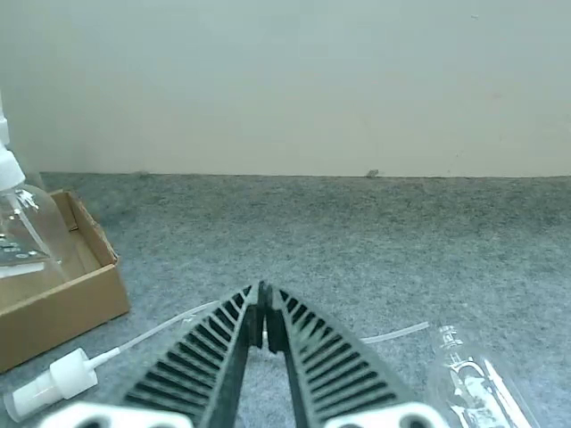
(1) Which is closer to the camera if you compare pixel <198, 12> and pixel <86, 335>?
A: pixel <198, 12> B: pixel <86, 335>
Solution: B
(2) Let me know how far beyond pixel <139, 353> pixel <398, 281> sits along the viewing direction.
A: 4.0 cm B: 6.9 cm
Solution: A
(3) Could you estimate how far pixel <346, 77> is from the camera?
A: 39.1 cm B: 67.3 cm
Solution: A
(4) Pixel <547, 336> or pixel <500, 27>: which one is farther away from the camera?
A: pixel <547, 336> B: pixel <500, 27>
Solution: B
(5) Based on this photo, what's the distance between pixel <346, 77> and pixel <547, 336>?
A: 27.4 cm B: 14.7 cm C: 95.9 cm D: 51.3 cm
Solution: A
(6) Taking depth into account, what's the distance between pixel <500, 27> and pixel <398, 281>?
A: 24.1 cm B: 45.8 cm
Solution: A
